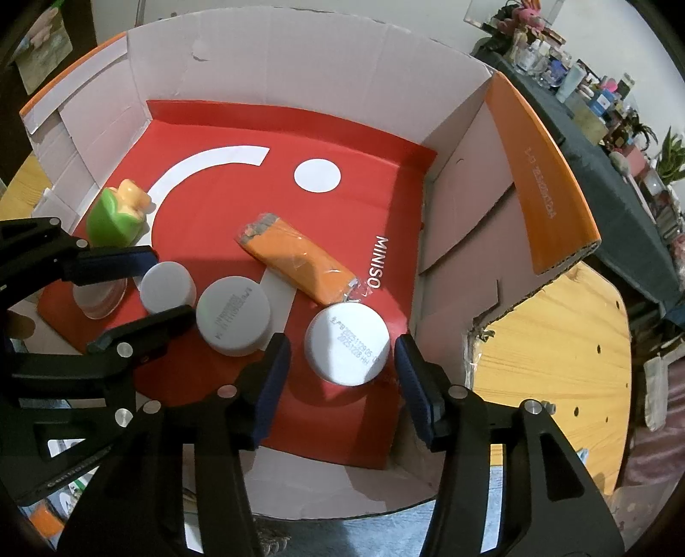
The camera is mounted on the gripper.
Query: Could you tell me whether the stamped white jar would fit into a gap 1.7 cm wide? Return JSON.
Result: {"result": false}
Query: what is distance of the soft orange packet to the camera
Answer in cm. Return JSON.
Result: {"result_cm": 13.5}
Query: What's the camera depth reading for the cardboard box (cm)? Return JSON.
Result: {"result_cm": 13.1}
